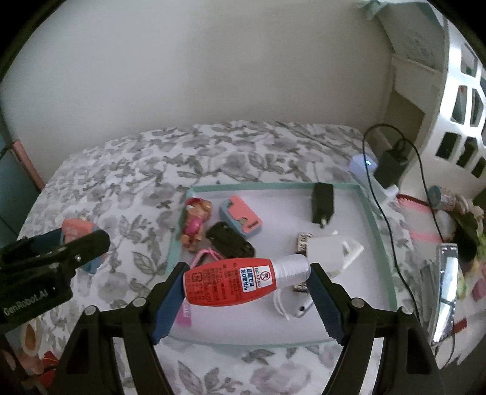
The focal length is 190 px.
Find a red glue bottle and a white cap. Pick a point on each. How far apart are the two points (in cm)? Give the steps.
Red glue bottle: at (238, 280), depth: about 9.6 cm
White cap: at (292, 269), depth: about 10.2 cm
Difference in the image plane: about 3.1 cm
Depth difference = 10.2 - 9.6 = 0.6 cm
Distance = sqrt(difference in the image plane^2 + depth difference^2) = sqrt(3.1^2 + 0.6^2) = 3.2 cm
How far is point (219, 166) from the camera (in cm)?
36.0
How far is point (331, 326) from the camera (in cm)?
7.0
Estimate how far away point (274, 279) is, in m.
0.099
